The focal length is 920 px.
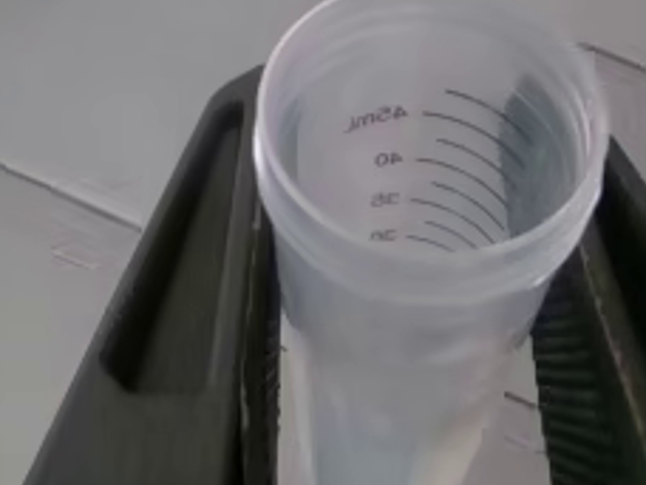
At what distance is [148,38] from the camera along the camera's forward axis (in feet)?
3.505

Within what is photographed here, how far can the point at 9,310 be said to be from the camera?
44.22 inches

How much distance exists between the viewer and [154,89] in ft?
3.540

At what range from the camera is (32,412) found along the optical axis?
3.648ft

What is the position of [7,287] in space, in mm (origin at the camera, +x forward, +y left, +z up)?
(1125, 387, -54)

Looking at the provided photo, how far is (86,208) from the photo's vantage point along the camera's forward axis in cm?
112.4

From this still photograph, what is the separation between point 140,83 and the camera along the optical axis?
1080 millimetres

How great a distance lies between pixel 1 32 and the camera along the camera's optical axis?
109.6 cm

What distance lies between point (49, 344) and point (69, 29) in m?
0.381

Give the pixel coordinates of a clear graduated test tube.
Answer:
(426, 248)

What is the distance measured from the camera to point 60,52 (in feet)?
3.573

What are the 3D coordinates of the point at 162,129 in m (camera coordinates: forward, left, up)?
(1.087, 0.192, 0.137)
